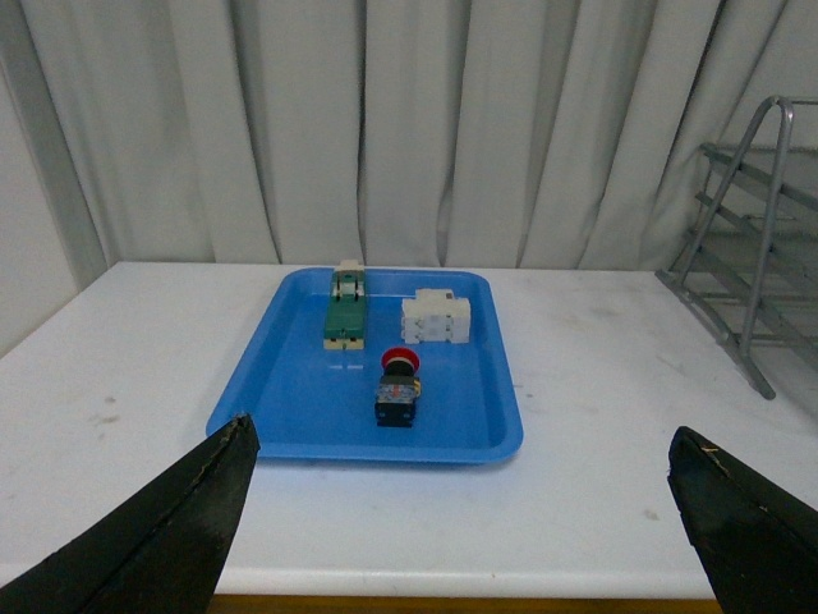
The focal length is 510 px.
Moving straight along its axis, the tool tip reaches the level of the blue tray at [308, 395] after 13 inches.
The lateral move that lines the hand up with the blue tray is 4 inches to the left.
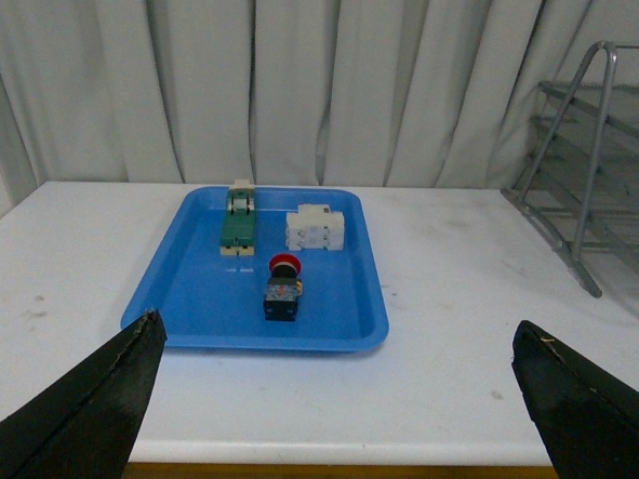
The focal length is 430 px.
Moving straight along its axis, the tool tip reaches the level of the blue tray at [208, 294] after 13 inches.
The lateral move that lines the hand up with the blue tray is 4 inches to the left.
